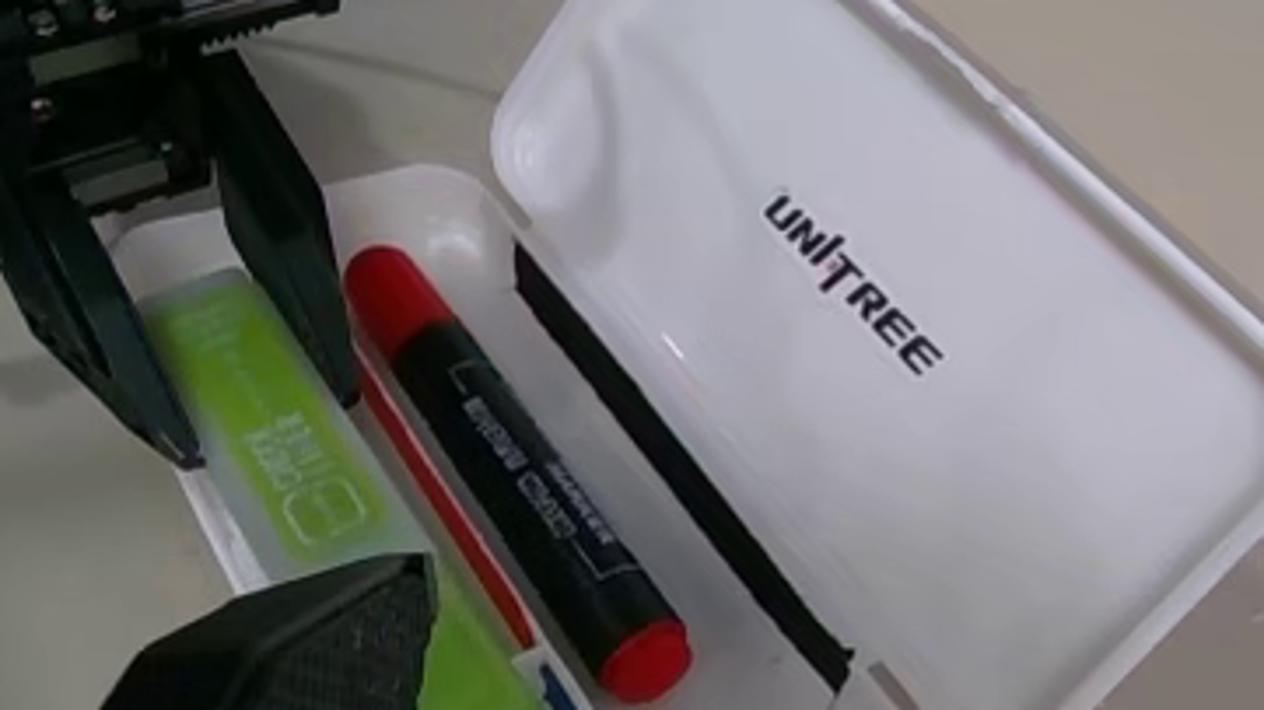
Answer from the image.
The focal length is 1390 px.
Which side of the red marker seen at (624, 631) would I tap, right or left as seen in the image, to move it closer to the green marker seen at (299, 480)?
Right
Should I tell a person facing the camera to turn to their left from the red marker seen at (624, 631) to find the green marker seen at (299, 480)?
No
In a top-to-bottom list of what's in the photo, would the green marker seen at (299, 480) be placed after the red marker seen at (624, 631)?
No
